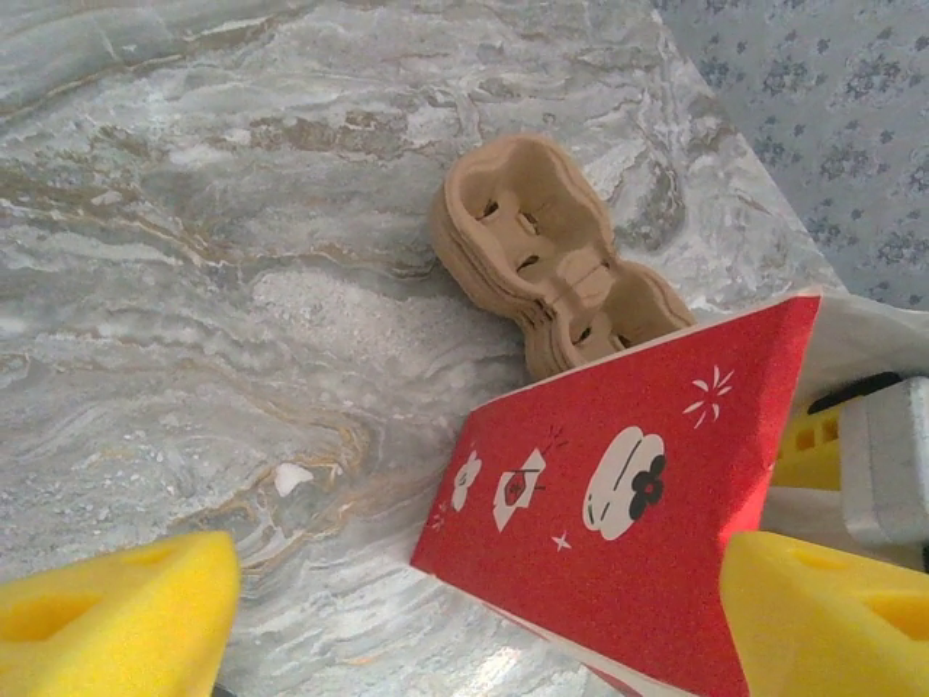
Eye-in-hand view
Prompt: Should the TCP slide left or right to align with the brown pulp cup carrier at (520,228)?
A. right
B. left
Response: A

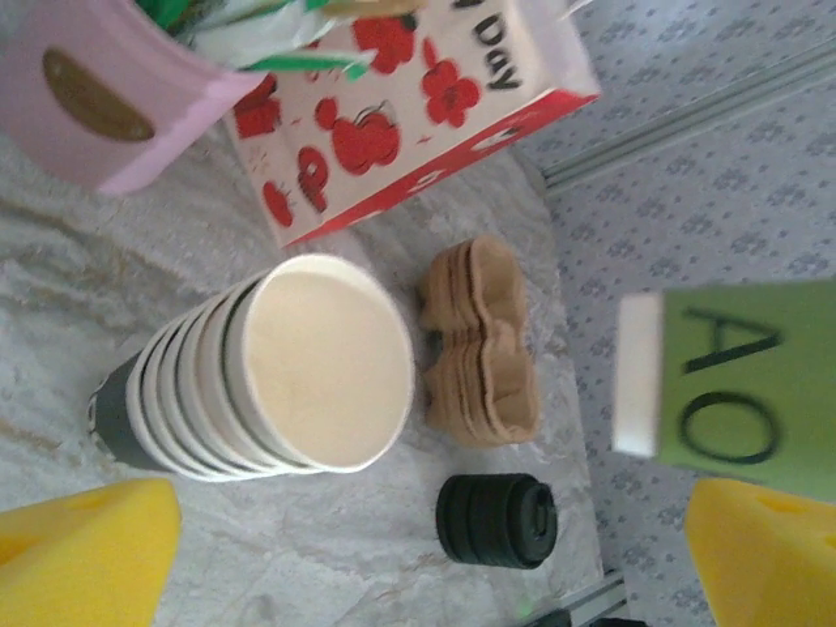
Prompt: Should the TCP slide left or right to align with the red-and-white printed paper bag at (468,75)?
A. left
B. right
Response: B

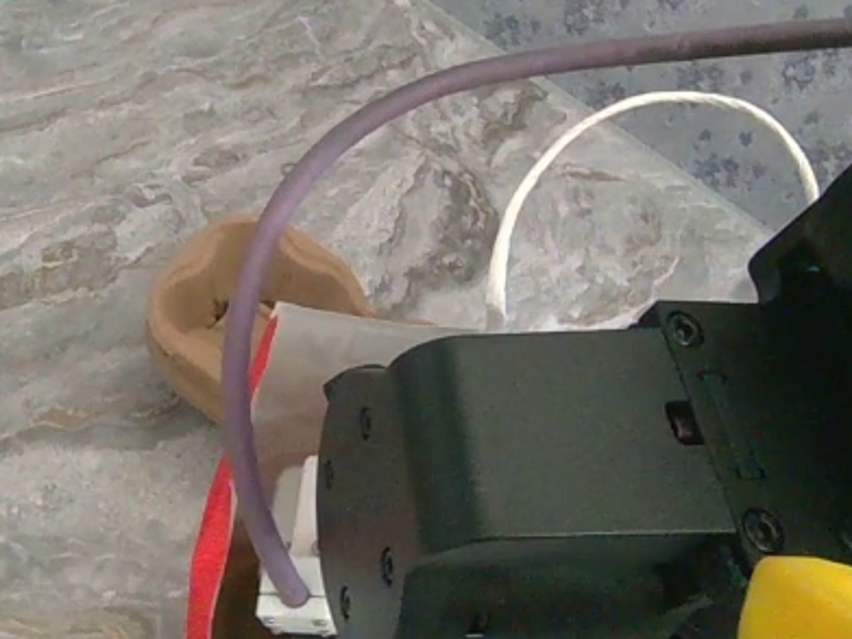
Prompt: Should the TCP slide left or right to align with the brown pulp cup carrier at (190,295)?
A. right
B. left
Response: B

